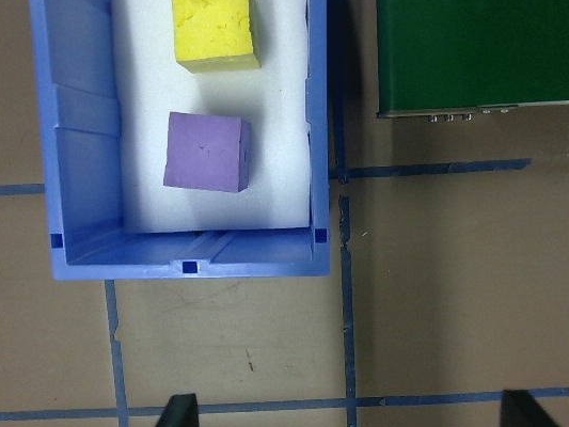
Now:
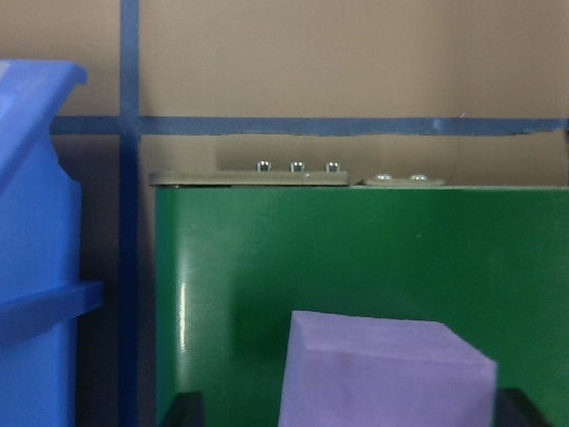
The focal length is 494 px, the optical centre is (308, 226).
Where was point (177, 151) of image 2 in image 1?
out of view
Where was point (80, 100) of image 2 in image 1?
out of view
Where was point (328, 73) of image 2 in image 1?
out of view
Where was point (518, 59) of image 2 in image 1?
out of view
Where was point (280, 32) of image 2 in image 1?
out of view
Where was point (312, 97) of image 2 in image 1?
out of view
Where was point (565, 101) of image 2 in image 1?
out of view
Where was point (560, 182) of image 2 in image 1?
out of view
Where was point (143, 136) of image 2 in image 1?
out of view
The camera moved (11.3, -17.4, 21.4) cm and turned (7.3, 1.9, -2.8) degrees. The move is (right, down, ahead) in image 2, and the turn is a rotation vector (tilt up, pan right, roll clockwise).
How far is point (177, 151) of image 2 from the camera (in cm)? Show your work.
Match in image 1: out of view, so can't triangulate
Estimated depth ≈ 26.7 cm
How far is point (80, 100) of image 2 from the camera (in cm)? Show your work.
Match in image 1: out of view, so can't triangulate
Estimated depth ≈ 26.6 cm
